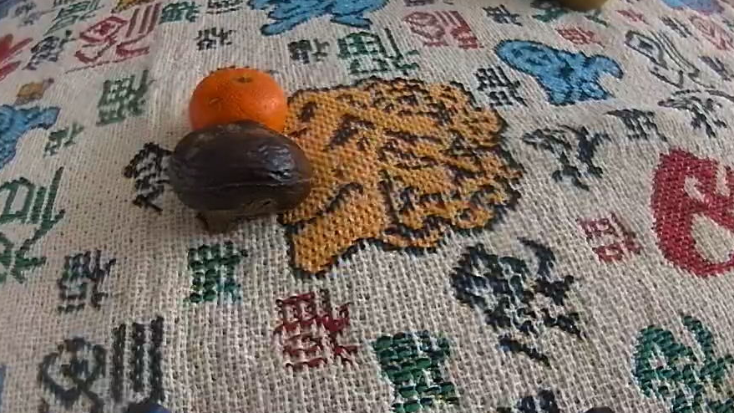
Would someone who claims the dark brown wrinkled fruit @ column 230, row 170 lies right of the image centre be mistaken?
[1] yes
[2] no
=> 1
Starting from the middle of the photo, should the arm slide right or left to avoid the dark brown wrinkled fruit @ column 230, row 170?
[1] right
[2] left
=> 1
